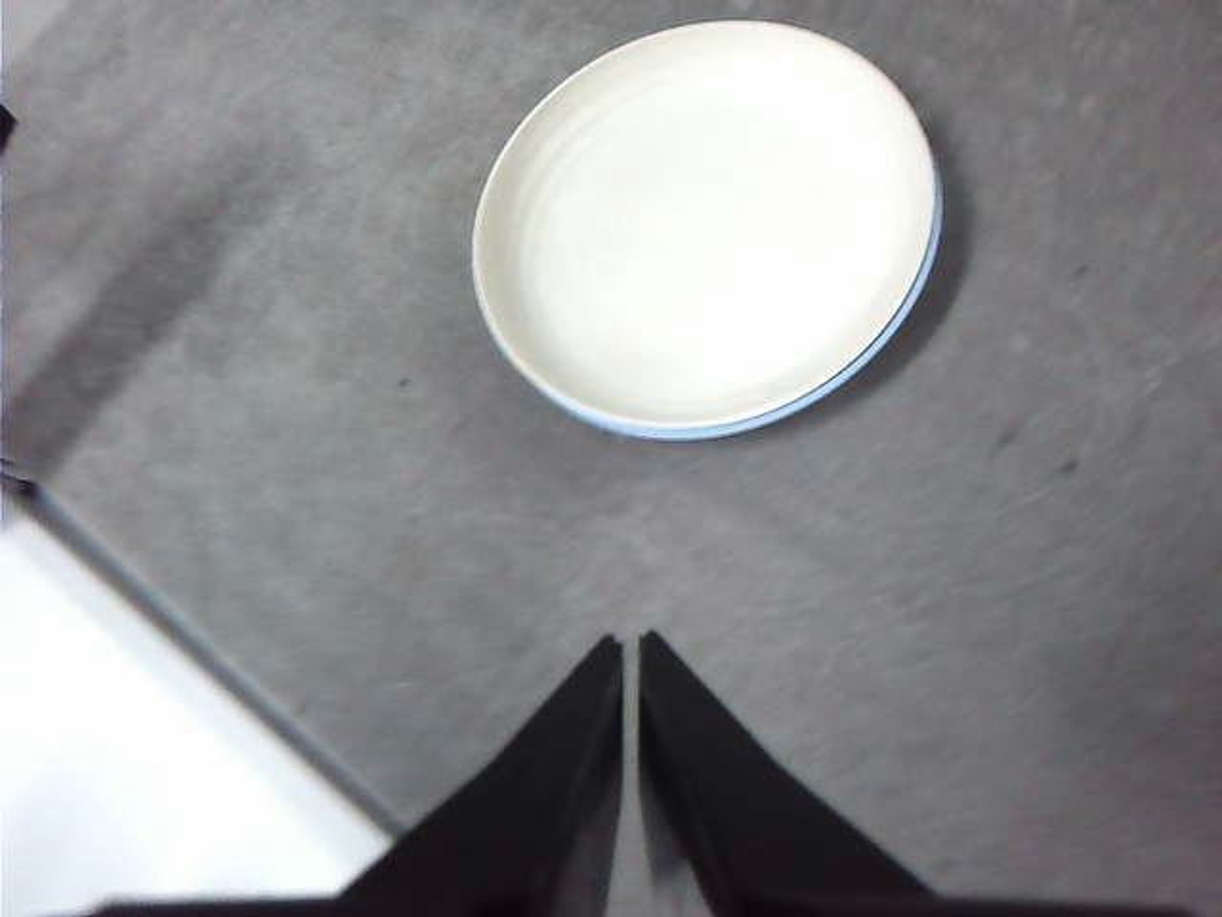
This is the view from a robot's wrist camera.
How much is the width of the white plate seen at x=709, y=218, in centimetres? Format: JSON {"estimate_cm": 20.4}
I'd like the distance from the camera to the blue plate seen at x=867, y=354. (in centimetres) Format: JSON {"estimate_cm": 34.1}
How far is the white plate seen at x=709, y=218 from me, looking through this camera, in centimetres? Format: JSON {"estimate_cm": 40.6}
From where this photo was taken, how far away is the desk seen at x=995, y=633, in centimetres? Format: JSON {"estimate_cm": 31.1}
